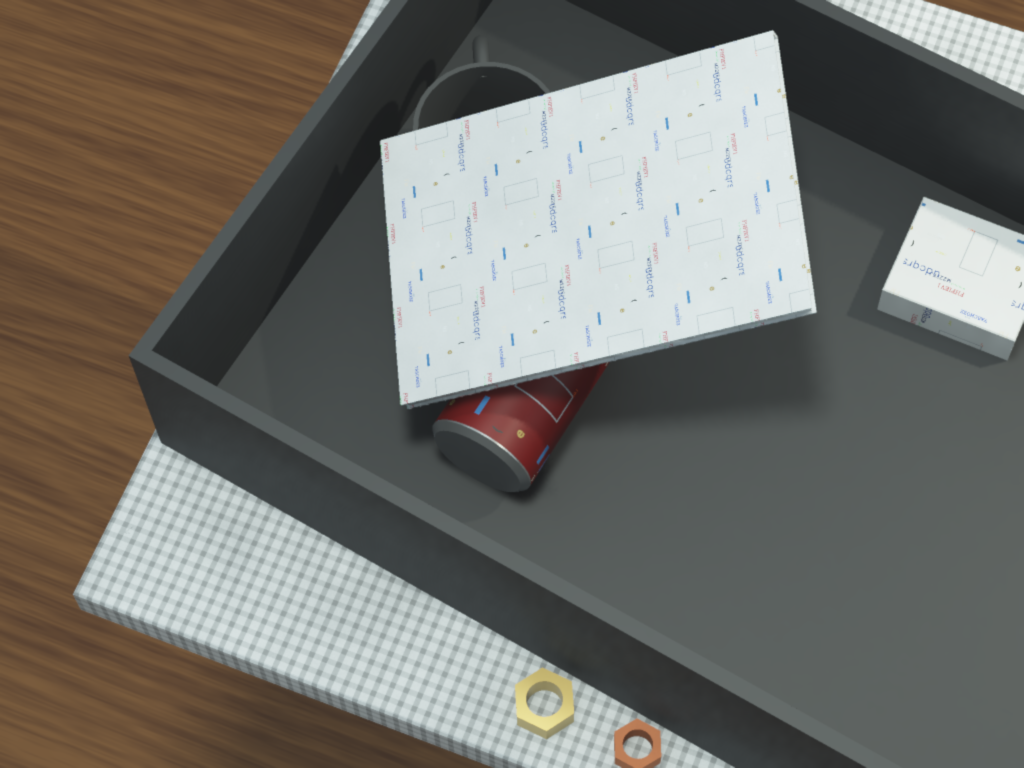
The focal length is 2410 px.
what is distance between the box at (959,279) and the nut at (547,684)
Measure in metres. No need to be exact. Digits only. 0.3
How far from the camera would you say the nut at (547,684) is in metres? No need to be exact. Digits only. 1.4
How far back from the lens is the book at (595,223) in metres? No need to be exact. Digits only. 1.3
What's the range from the camera to the box at (959,279) in metres? No need to be exact. Digits only. 1.4
What's the depth of the spot at (725,631) in this frame in metres? No need to be exact. Digits only. 1.4
